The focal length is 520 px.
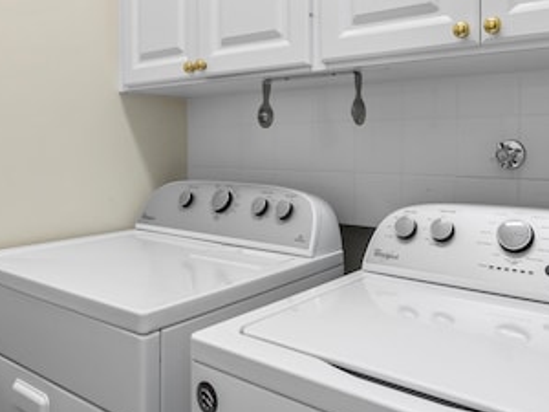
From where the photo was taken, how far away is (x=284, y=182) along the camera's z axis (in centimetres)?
169

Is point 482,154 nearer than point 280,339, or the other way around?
point 280,339

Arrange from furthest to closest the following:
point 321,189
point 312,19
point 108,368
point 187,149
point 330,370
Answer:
point 187,149 → point 321,189 → point 312,19 → point 108,368 → point 330,370

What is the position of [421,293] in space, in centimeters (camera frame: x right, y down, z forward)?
(31, 18, 110)

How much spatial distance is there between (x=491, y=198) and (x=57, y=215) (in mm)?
1256

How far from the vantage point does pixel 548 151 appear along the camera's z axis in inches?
47.1

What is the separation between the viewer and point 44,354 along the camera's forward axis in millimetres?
1166

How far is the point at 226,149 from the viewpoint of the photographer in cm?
185

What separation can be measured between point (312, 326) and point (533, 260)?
19.1 inches

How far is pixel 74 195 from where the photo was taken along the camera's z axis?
1.66 meters

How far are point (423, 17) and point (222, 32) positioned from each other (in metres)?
0.57

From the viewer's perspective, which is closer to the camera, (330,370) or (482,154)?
(330,370)

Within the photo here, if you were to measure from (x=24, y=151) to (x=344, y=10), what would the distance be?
3.31 ft

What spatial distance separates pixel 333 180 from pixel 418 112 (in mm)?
339

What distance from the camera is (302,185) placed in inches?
65.2

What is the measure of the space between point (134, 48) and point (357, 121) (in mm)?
771

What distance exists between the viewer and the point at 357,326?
906mm

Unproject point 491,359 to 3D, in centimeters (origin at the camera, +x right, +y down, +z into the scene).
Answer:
(32, 22, 77)

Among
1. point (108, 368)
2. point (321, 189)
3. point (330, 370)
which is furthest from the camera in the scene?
point (321, 189)

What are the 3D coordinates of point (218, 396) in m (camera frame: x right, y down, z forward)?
(-0.08, 0.29, 0.84)

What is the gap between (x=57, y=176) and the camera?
5.29 ft

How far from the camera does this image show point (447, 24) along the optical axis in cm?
99

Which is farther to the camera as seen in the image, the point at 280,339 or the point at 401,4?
the point at 401,4
